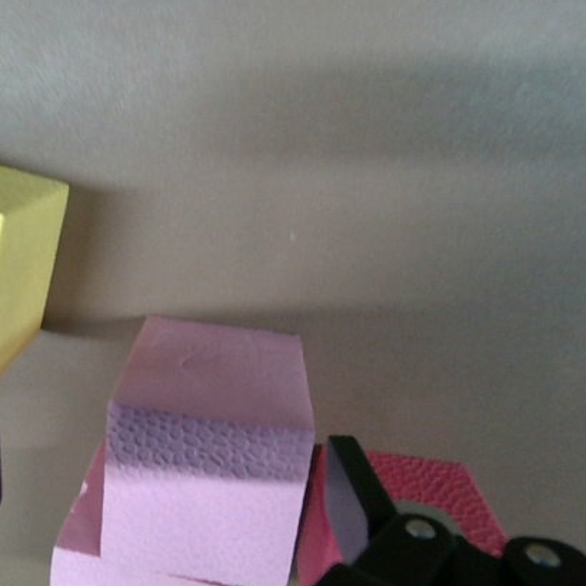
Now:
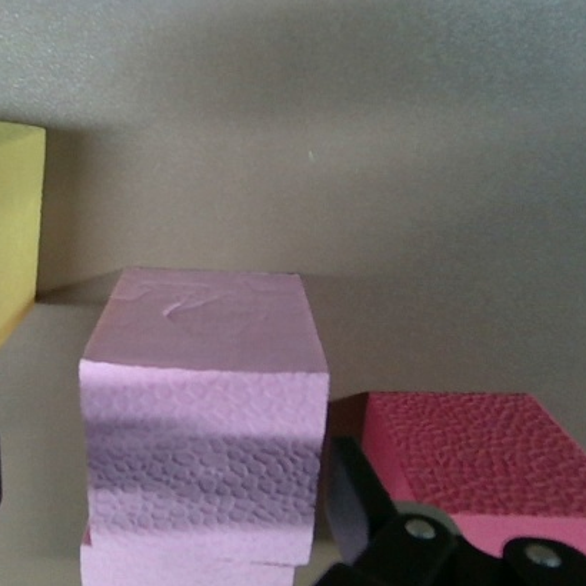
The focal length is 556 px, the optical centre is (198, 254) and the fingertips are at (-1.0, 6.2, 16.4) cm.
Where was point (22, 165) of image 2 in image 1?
[46, 218]
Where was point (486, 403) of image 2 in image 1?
[423, 469]
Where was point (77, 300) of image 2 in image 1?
[78, 332]
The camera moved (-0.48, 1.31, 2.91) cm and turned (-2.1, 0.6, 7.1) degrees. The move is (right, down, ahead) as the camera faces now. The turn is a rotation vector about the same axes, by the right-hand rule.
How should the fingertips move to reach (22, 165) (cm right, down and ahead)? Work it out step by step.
Same point in image 1: (46, 218)
Lens distortion: small
Corrected for the turn = (46, 218) rotated by (2.1, -0.6, -7.1) degrees = (35, 217)
Disparity in y = 217 - 165 = 52 px
Pixels from centre = 217 - 254 = -37 px
Depth = (focal length * move down - pixels from centre * move ahead) / disparity = (556 * 1.31 - (-37) * 2.91) / 52 = (728.36 - (-107.67)) / 52 = 836.03 / 52 = 16.1 cm
Right of the camera = (x - centre x) * depth / focal length = (22 - 198) * 16.1 / 556 = -5.1 cm
Down from the camera = (y - centre y) * depth / focal length = (165 - 254) * 16.1 / 556 = -2.6 cm
From the fingertips = (right, down, depth) - fingertips = (-5.1, -2.6, 16.1) - (-1.0, 6.2, 16.4) = (-4.1, -8.8, -0.3) cm
Between the fingers? no
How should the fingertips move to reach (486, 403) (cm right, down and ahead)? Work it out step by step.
Same point in image 1: (423, 469)
Lens distortion: small
Corrected for the turn = (423, 469) rotated by (2.1, -0.6, -7.1) degrees = (437, 417)
Disparity in x = 437 - 486 = -49 px
Pixels from centre = 437 - 198 = 239 px
Depth = (focal length * move right - pixels from centre * move ahead) / disparity = (556 * (-0.48) - 239 * 2.91) / (-49) = (-266.88 - 695.49) / (-49) = -962.37 / (-49) = 19.6 cm
Right of the camera ≈ 10.3 cm
Down from the camera ≈ 5.3 cm
From the fingertips = (right, down, depth) - fingertips = (10.3, 5.3, 19.6) - (-1.0, 6.2, 16.4) = (11.3, -0.9, 3.2) cm
Between the fingers? no
